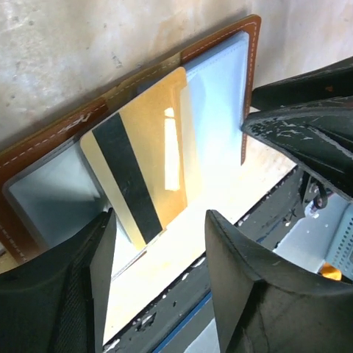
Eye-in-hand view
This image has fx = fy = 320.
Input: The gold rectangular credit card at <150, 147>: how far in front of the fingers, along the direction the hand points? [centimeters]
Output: 1.9
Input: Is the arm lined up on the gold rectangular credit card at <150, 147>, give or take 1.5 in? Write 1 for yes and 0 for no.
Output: 1
